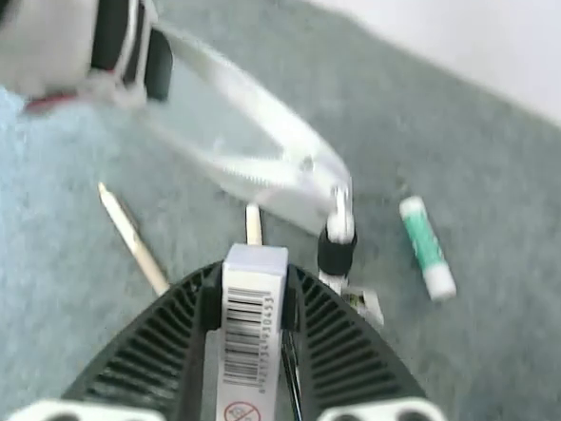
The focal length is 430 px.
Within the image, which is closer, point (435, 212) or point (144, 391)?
point (144, 391)

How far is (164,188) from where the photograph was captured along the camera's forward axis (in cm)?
39.6

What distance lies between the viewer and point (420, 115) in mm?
429

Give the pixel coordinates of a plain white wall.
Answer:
(464,35)

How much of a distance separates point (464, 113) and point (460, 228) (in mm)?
133

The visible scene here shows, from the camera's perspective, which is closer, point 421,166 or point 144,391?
point 144,391

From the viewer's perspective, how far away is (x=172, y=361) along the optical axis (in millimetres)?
90

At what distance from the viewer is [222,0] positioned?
0.532m

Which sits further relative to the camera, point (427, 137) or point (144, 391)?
point (427, 137)

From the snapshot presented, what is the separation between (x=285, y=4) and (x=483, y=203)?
1.095 ft

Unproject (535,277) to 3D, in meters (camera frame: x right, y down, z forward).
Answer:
(0.203, 0.054, 0.340)

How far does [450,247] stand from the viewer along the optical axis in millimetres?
355

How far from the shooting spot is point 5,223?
1.249 ft

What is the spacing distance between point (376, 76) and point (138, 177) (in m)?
0.266

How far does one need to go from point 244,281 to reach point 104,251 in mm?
285

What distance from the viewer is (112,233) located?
373 mm

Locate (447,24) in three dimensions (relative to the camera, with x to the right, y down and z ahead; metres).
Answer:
(0.161, -0.180, 0.413)

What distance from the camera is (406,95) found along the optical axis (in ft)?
1.453
